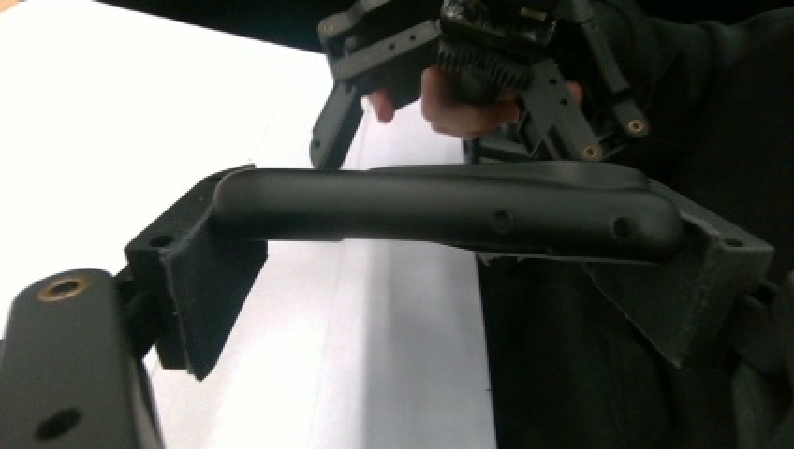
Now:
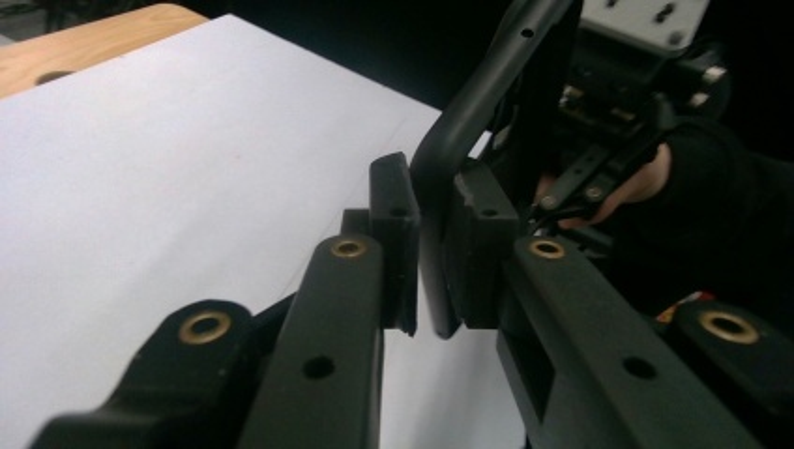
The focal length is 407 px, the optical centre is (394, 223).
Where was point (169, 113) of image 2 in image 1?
out of view
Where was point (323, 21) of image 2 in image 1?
out of view
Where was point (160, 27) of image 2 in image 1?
out of view
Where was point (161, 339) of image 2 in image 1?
on the gripper
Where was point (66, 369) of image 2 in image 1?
out of view
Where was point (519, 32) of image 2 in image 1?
moved
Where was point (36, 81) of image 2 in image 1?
out of view
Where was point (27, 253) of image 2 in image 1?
out of view
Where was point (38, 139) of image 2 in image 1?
out of view
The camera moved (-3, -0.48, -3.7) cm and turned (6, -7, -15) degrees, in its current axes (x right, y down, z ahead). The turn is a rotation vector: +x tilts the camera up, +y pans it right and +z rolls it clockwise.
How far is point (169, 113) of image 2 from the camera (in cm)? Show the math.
Same point in image 1: out of view, so can't triangulate
Depth ≈ 40.2 cm
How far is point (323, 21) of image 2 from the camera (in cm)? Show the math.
Same point in image 1: out of view, so can't triangulate
Depth ≈ 81.3 cm
